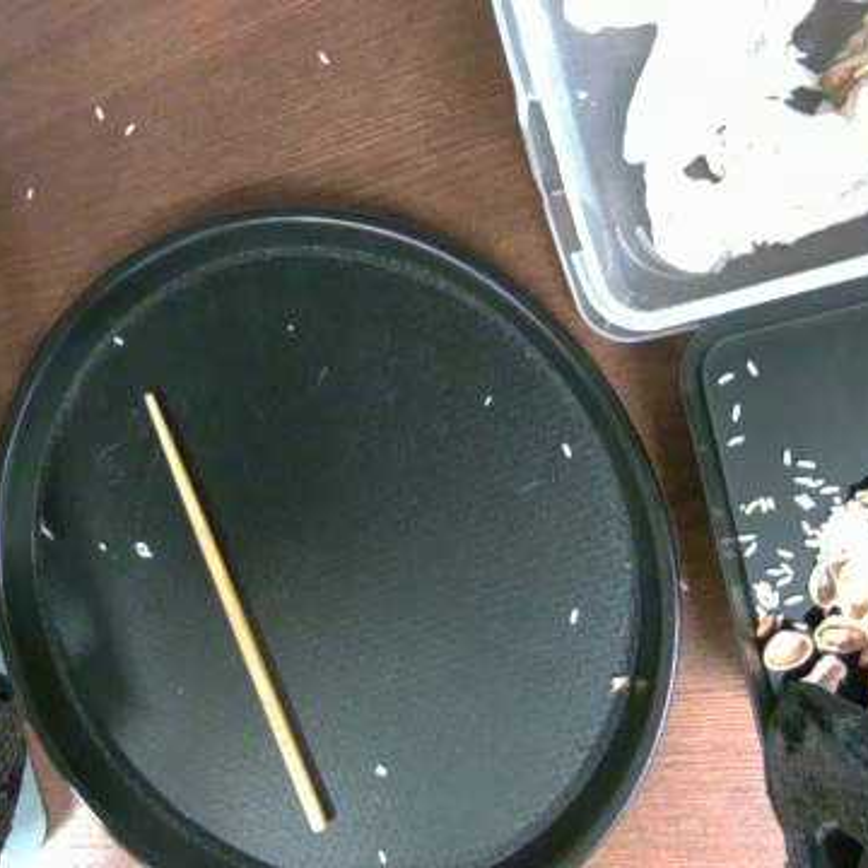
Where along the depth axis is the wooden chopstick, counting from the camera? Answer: approx. 40.4 cm
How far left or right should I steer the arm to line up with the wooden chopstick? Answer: 7.7 cm to the left
